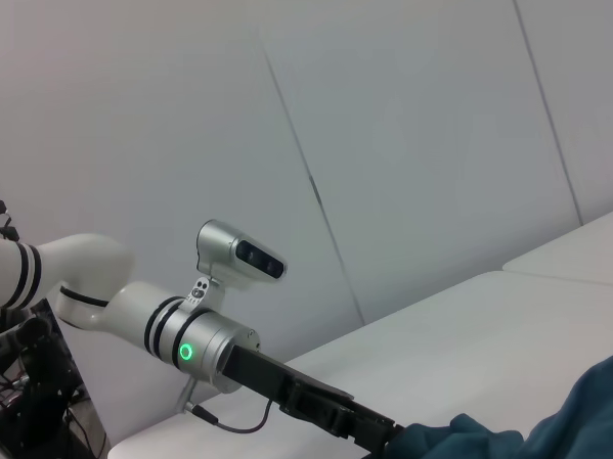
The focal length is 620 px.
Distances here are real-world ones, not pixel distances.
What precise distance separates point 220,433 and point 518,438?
0.42m

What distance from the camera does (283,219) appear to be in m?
0.95

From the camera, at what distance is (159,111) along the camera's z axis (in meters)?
0.90

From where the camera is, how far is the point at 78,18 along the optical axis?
86.4cm

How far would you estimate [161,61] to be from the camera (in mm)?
893

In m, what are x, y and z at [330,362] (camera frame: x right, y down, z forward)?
(0.032, 0.180, 0.837)

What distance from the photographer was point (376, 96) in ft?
3.12

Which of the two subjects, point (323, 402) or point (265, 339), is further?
point (265, 339)

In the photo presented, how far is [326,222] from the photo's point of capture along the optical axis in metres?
0.96

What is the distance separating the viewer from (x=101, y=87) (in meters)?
0.88

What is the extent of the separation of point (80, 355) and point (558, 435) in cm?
69.8

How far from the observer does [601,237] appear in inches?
34.88

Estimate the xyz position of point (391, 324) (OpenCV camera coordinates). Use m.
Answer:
(0.121, 0.136, 0.883)

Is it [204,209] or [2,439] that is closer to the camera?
[204,209]

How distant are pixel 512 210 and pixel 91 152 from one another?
2.139 feet

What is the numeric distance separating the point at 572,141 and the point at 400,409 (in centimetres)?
61.4

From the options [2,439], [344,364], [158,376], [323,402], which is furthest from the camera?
[2,439]

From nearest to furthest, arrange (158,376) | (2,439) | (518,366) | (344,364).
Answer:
(518,366) → (344,364) → (158,376) → (2,439)

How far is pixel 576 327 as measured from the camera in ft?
2.08

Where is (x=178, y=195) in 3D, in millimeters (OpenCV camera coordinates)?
(-189, -50, 918)

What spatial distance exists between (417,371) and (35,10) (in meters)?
0.69

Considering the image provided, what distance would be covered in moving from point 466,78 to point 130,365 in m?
0.67
